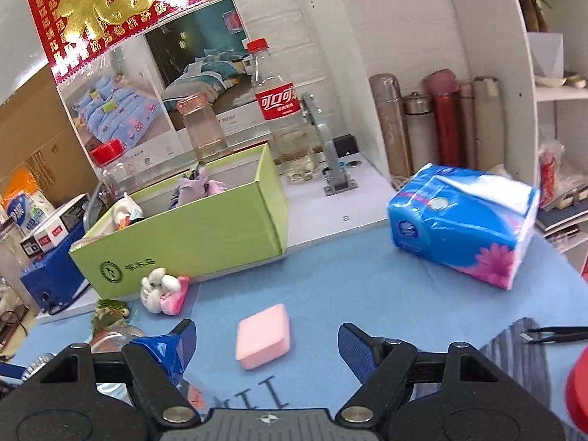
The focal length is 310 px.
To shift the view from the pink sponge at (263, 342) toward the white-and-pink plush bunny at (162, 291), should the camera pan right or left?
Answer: Left
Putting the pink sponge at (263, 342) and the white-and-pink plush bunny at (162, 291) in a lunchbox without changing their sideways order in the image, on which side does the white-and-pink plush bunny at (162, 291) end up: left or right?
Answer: Left
